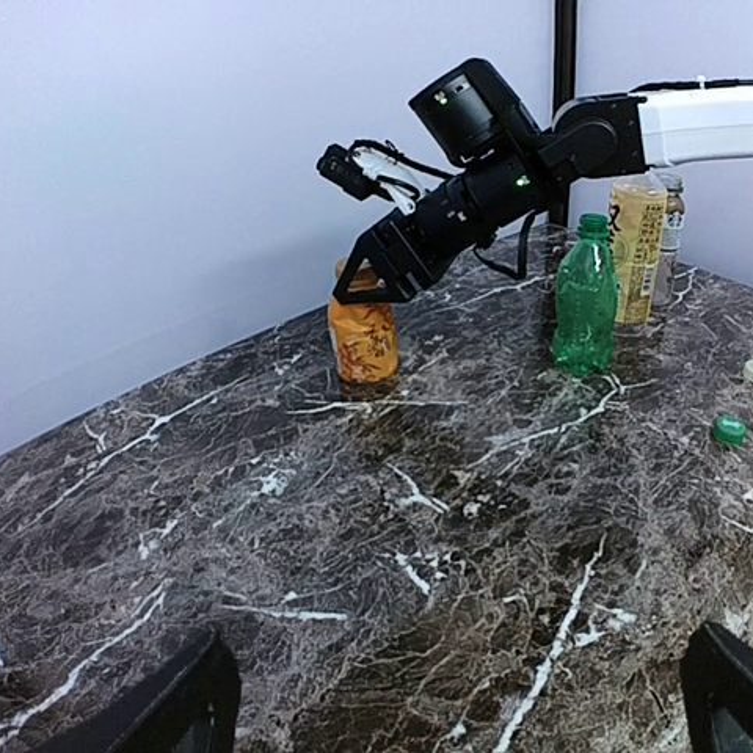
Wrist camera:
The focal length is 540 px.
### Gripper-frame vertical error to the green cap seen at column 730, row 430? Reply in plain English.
Move 5.1 in down.

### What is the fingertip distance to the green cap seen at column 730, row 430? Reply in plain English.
About 16.5 in.

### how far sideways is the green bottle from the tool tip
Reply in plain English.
About 4.7 in right.

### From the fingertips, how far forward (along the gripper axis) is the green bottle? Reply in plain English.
Still 16.1 in.

